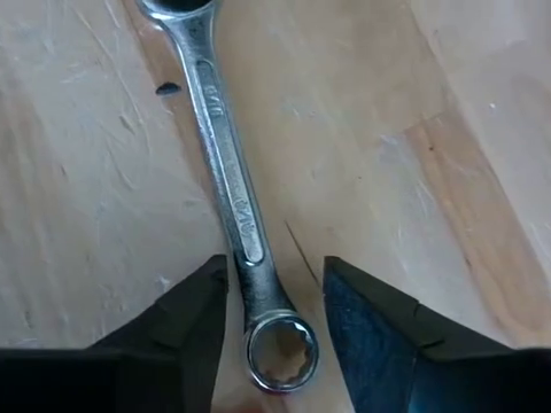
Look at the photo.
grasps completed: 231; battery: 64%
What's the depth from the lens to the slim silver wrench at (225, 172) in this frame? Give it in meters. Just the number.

0.108

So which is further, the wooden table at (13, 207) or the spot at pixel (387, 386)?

wooden table at (13, 207)

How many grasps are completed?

231 grasps

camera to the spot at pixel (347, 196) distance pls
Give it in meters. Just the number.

0.122

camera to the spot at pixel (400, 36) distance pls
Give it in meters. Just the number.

0.135

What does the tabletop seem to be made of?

Wood

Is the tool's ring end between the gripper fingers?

Yes, it is.

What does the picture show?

A silver wrench lies on a scratched wooden surface, with its lower ring end between two dark gripper fingers.

